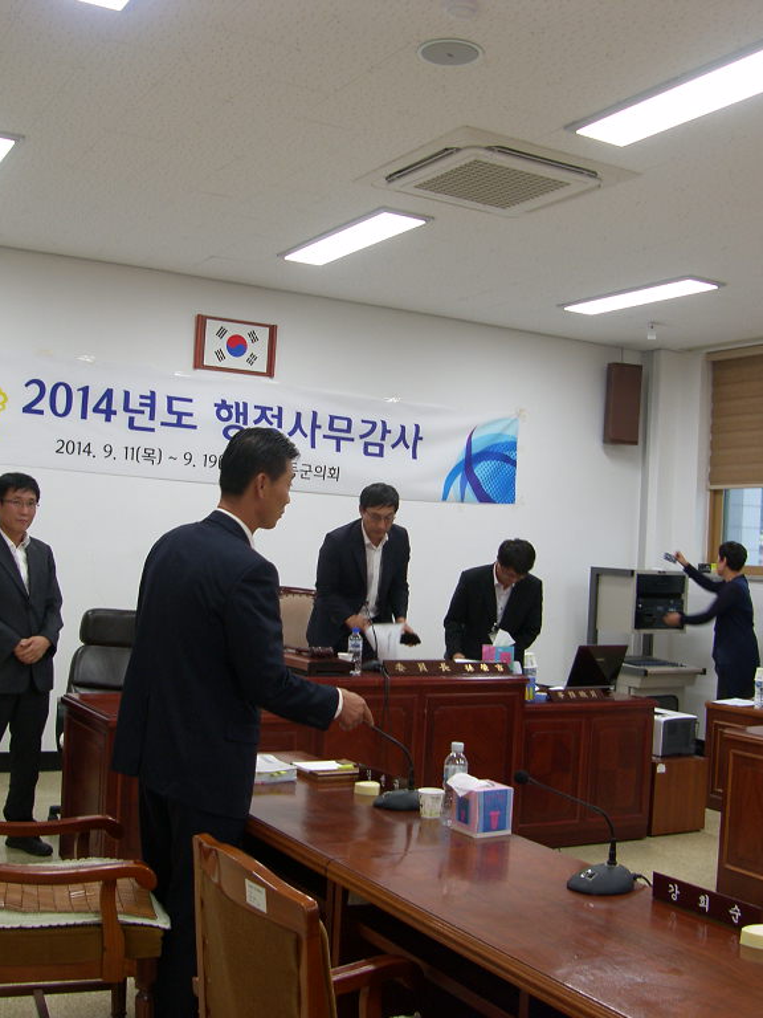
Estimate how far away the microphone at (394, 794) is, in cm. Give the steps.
Edge pixels: (387, 732), (390, 811)
Actual size across the view ≈ 22.9 cm
Apparent size = √((390 - 387)² + (811 - 732)²) = 79 px
Focal length ≈ 1100 px
Depth = focal length × actual size / apparent size = 1100 × 22.9 / 79 = 318.9 cm
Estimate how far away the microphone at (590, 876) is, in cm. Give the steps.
Edge pixels: (525, 771), (589, 896)
Actual size across the view ≈ 32.2 cm
Apparent size = √((589 - 525)² + (896 - 771)²) = 140 px
Depth = focal length × actual size / apparent size = 1100 × 32.2 / 140 = 253.0 cm
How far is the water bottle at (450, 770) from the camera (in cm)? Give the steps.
Edge pixels: (453, 741), (447, 820)
Actual size across the view ≈ 22.2 cm
Apparent size = √((453 - 447)² + (820 - 741)²) = 79 px
Depth = focal length × actual size / apparent size = 1100 × 22.2 / 79 = 309.1 cm
